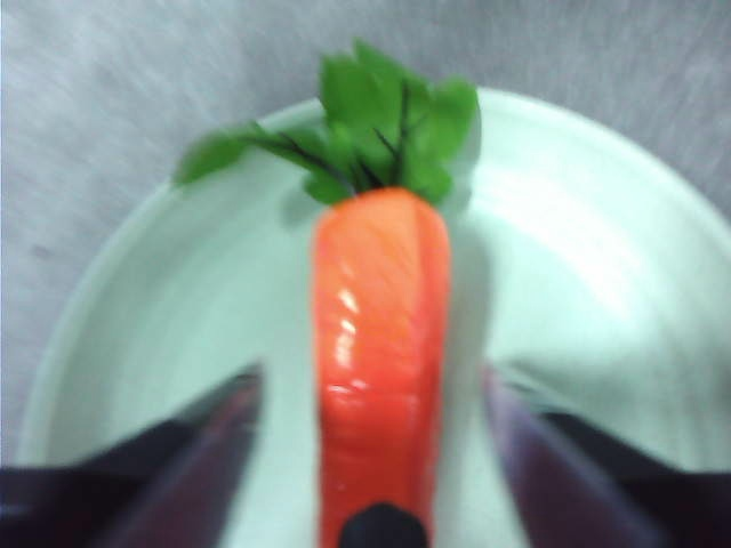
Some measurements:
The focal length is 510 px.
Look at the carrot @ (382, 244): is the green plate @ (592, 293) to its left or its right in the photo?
right

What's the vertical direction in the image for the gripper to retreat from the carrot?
down

